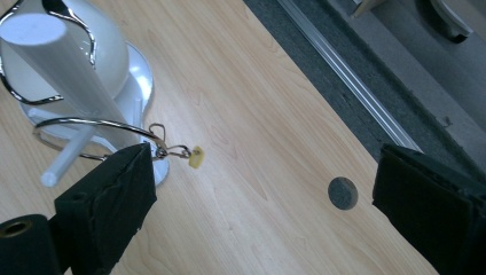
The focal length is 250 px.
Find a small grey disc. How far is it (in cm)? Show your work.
Position in the image: (343, 193)
Edges: (343, 177), (343, 210)
Span in the image = 210 - 177 = 33 px
True span ≈ 5.1 cm
Depth = focal length · true span / span in the image = 250 · 5.1 / 33 = 38.6 cm
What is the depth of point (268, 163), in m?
0.367
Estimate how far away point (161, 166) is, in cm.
32.1
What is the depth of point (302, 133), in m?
0.395
